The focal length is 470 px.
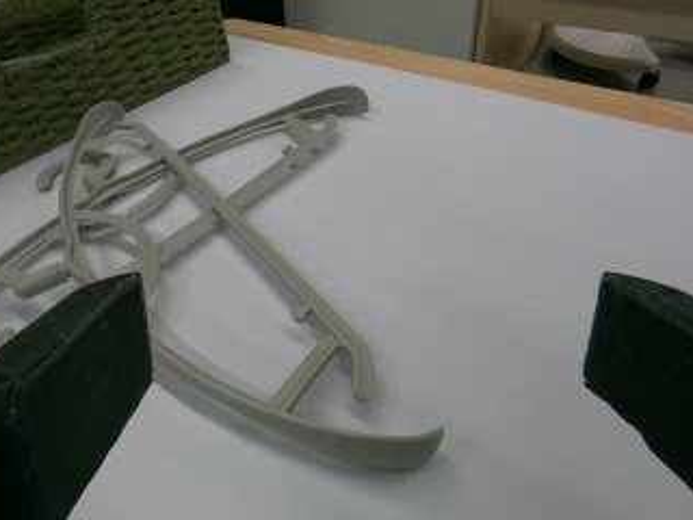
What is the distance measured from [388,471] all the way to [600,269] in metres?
0.170

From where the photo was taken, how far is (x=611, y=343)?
89 mm

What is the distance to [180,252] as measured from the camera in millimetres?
309

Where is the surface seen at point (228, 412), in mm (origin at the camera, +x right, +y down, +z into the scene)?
(-57, 74, 225)

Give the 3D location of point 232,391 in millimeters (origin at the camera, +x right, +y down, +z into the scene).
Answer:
(-54, 62, 220)

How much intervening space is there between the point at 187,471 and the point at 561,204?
0.276 m

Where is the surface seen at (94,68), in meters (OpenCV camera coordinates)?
(-0.234, -0.178, 0.422)

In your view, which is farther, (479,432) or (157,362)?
(157,362)

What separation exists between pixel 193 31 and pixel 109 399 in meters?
0.502

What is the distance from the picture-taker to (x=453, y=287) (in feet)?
0.898

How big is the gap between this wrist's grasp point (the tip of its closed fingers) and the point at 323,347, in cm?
13.1

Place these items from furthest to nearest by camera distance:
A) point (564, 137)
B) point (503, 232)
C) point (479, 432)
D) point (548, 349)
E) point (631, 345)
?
point (564, 137), point (503, 232), point (548, 349), point (479, 432), point (631, 345)

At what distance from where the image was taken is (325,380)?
23.5cm

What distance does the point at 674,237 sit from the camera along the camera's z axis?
0.291m

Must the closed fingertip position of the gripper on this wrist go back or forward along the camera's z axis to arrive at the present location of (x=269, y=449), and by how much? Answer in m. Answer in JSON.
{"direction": "forward", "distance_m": 0.098}

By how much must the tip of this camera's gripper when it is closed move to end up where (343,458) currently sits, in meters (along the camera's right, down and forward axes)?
(-0.005, 0.079, 0.091)

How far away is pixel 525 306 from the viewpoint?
260mm

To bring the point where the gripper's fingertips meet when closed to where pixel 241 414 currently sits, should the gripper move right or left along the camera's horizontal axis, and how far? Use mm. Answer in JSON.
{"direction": "left", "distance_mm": 53}

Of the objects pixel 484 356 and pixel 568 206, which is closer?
pixel 484 356

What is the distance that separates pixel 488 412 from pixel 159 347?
0.164 metres

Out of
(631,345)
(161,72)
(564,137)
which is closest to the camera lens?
(631,345)

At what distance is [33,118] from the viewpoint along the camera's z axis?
0.397 meters

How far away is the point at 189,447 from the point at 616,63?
1.878 m

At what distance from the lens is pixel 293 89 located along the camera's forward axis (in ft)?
1.545

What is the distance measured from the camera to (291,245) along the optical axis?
0.308m

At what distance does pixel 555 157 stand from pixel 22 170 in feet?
1.452

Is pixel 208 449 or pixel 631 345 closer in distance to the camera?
pixel 631 345
